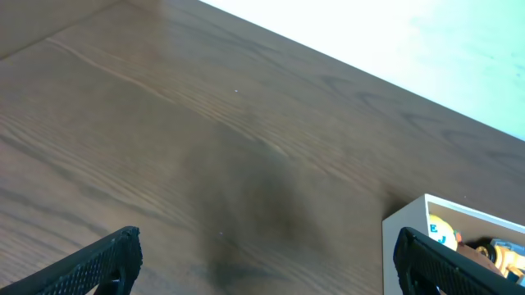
How far from the tips of my gripper is the yellow ball? Give it in cm. Leave out the unit.
32.9
